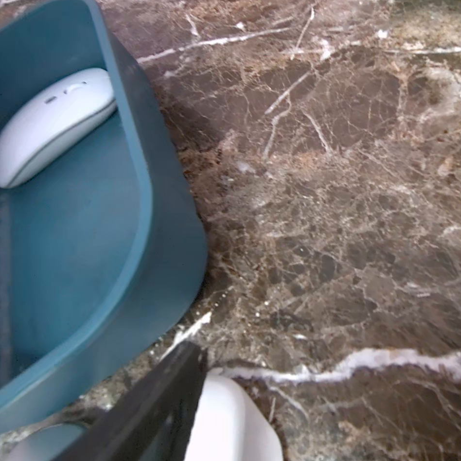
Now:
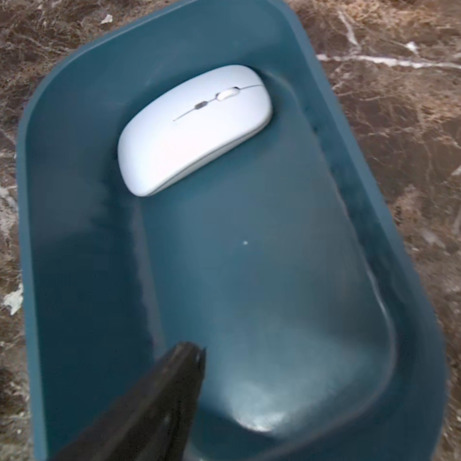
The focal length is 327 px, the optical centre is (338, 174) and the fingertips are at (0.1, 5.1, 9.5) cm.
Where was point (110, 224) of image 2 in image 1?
out of view
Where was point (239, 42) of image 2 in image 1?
[83, 46]
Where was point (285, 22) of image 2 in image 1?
[95, 12]
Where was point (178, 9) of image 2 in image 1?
[15, 23]
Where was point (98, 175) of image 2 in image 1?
out of view
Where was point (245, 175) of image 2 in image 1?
[97, 154]
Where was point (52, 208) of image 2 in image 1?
out of view
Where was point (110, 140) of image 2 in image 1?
out of view
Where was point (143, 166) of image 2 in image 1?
[4, 161]
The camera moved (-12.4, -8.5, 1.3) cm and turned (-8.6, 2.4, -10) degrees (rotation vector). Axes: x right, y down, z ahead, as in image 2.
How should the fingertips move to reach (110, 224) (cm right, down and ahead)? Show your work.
In image 1: out of view, so can't triangulate
Estimated depth ≈ 20.7 cm
Right of the camera ≈ -14.5 cm
Down from the camera ≈ 3.0 cm
From the fingertips = (right, down, depth) - fingertips = (-14.5, 3.0, 20.7) - (0.1, 5.1, 9.5) = (-14.6, -2.1, 11.2) cm
Is that point where the fingertips would close? no
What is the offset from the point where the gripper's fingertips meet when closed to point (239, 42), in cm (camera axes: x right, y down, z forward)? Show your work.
In image 1: (83, 46)
Lens distortion: small
Corrected for the turn = (83, 46) rotated by (8.6, -2.4, 10) degrees = (71, -71)
Parallax in x = 71 - 239 = -168 px
Pixels from centre = 71 - 338 = -267 px
Depth = (focal length * move right - pixels from centre * move ahead) / parallax = (327 * (-12.4) - (-267) * 1.3) / (-168) = (-4054.8 - (-347.1)) / (-168) = -3707.7 / (-168) = 22.1 cm
Right of the camera ≈ -6.7 cm
Down from the camera ≈ -8.3 cm
From the fingertips = (right, down, depth) - fingertips = (-6.7, -8.3, 22.1) - (0.1, 5.1, 9.5) = (-6.8, -13.4, 12.6) cm
Is that point where the fingertips would close? no
